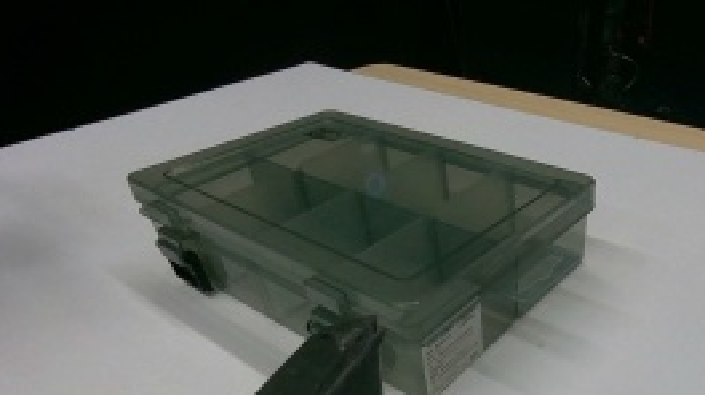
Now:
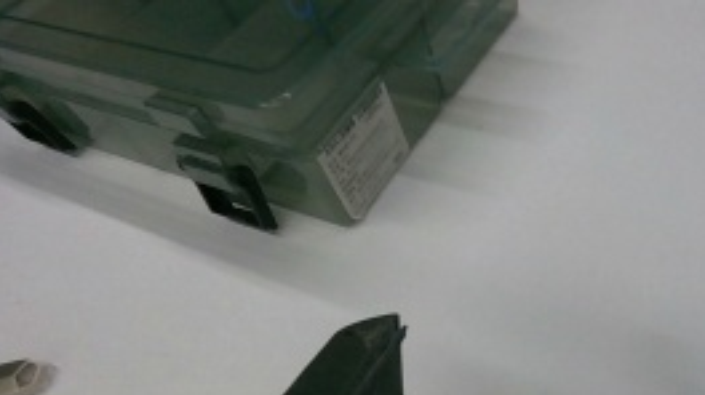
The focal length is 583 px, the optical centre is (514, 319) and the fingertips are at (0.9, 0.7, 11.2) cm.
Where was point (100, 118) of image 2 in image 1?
[251, 278]
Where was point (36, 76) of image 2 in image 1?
[214, 238]
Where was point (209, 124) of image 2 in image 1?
[347, 306]
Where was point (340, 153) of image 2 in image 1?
[436, 346]
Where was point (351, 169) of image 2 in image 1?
[440, 359]
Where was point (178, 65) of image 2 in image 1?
[331, 258]
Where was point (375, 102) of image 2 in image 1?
[469, 314]
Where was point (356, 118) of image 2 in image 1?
[454, 324]
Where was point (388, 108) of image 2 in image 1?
[477, 319]
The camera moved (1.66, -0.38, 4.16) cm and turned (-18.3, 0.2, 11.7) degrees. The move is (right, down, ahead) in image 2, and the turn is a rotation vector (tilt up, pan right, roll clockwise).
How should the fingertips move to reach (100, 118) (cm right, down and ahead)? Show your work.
In image 1: (251, 278)
Lens distortion: small
With the camera's turn undone = (251, 278) rotated by (18.3, -0.2, -11.7) degrees = (209, 141)
Disparity in x = 209 - 100 = 109 px
Pixels from centre = 209 - 514 = -305 px
Depth = (focal length * move right - pixels from centre * move ahead) / disparity = (583 * 1.66 - (-305) * 4.16) / 109 = (967.78 - (-1268.8)) / 109 = 2236.58 / 109 = 20.5 cm
Right of the camera: about -14.7 cm
Down from the camera: about -7.2 cm
From the fingertips = (right, down, depth) - fingertips = (-14.7, -7.2, 20.5) - (0.9, 0.7, 11.2) = (-15.6, -7.9, 9.3) cm
Is that point where the fingertips would close? no
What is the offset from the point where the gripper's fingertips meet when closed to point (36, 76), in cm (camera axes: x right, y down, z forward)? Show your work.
In image 1: (214, 238)
Lens distortion: small
With the camera's turn undone = (214, 238) rotated by (18.3, -0.2, -11.7) degrees = (155, 105)
Disparity in x = 155 - 36 = 119 px
Pixels from centre = 155 - 514 = -359 px
Depth = (focal length * move right - pixels from centre * move ahead) / disparity = (583 * 1.66 - (-359) * 4.16) / 119 = (967.78 - (-1493.44)) / 119 = 2461.22 / 119 = 20.7 cm
Right of the camera: about -17.2 cm
Down from the camera: about -8.7 cm
From the fingertips = (right, down, depth) - fingertips = (-17.2, -8.7, 20.7) - (0.9, 0.7, 11.2) = (-18.1, -9.4, 9.5) cm
Is that point where the fingertips would close? no
